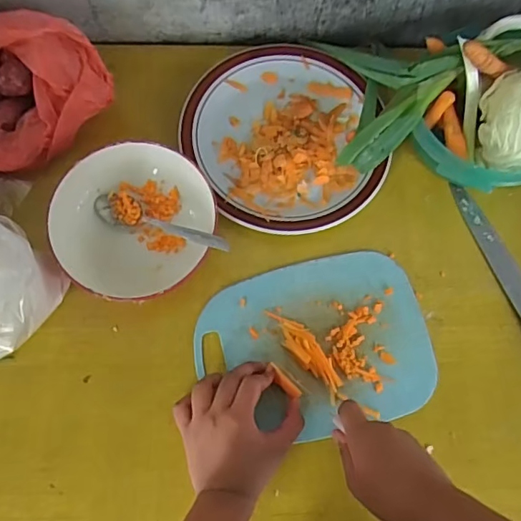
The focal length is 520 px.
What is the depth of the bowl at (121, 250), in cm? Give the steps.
Edges: (47, 218), (216, 218)
Actual span: about 18.4 cm
Span in pixels = 216 - 47 = 169 px
Distance from the camera = focal length * actual span / span in pixels = 520 * 18.4 / 169 = 56.6 cm
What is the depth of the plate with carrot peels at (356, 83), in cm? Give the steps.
Edges: (188, 158), (392, 158)
Actual span: about 23.7 cm
Span in pixels = 392 - 188 = 204 px
Distance from the camera = focal length * actual span / span in pixels = 520 * 23.7 / 204 = 60.4 cm
